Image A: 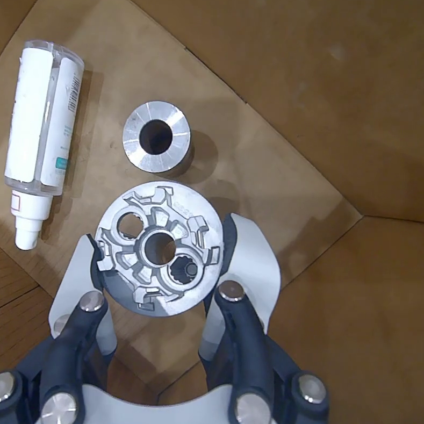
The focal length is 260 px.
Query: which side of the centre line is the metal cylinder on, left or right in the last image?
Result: left
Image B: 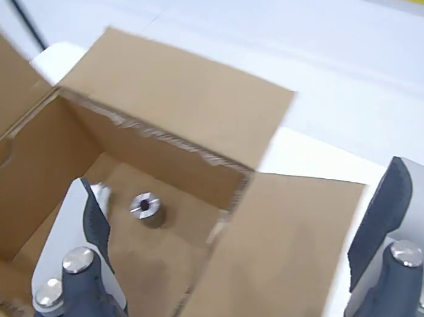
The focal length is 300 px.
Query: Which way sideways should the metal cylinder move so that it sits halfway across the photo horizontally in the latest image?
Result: right
